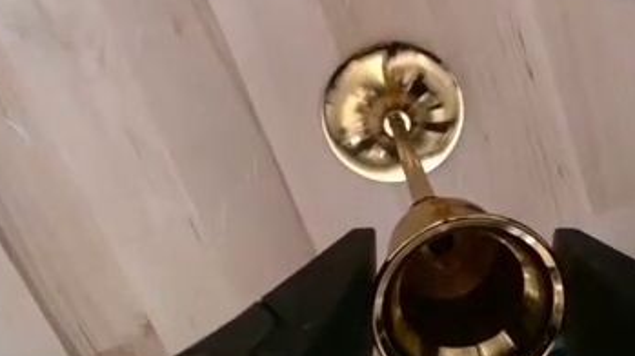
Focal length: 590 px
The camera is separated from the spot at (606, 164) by 28.1cm.
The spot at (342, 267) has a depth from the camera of 8.8cm.
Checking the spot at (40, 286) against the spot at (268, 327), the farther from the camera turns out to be the spot at (40, 286).
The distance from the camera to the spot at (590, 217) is 28.9cm.
